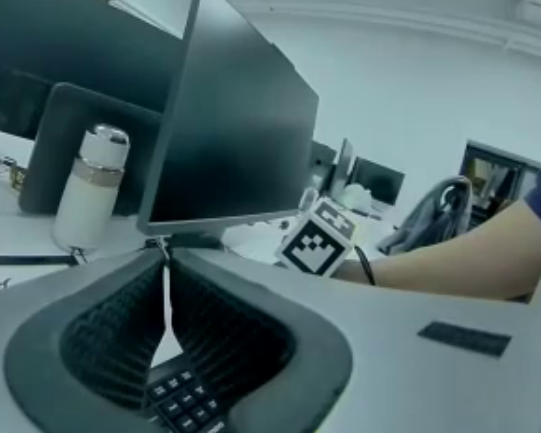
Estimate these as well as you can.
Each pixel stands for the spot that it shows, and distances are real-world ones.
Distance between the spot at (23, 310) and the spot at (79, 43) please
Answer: About 62.5 cm
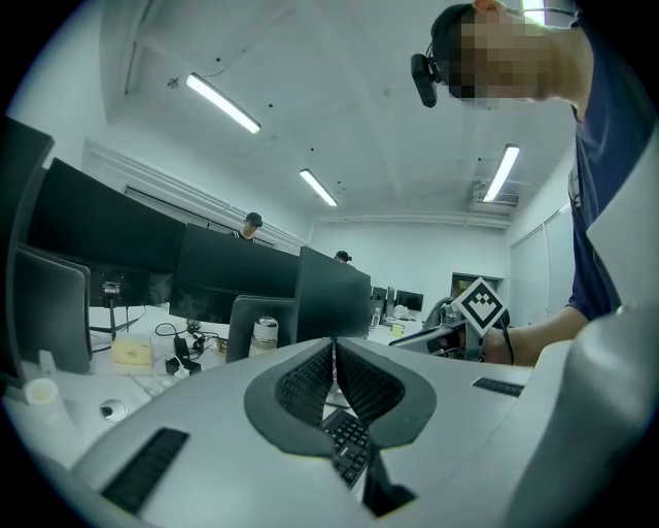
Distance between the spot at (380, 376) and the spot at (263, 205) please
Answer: About 376.6 cm
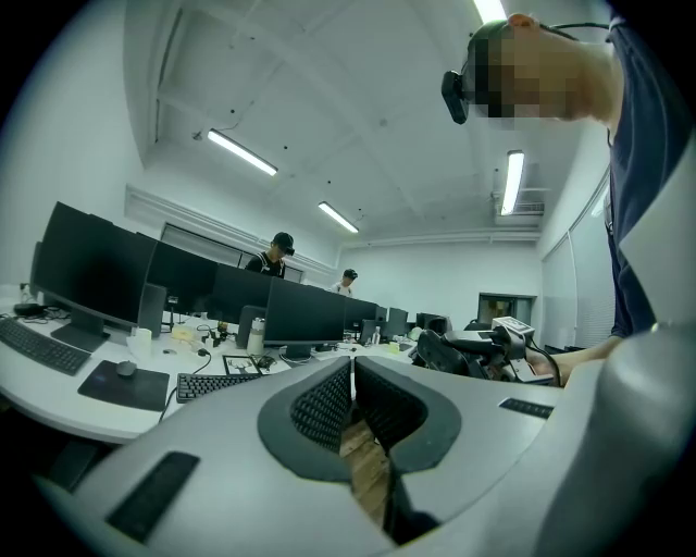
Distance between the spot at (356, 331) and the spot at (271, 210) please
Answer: About 326.9 cm
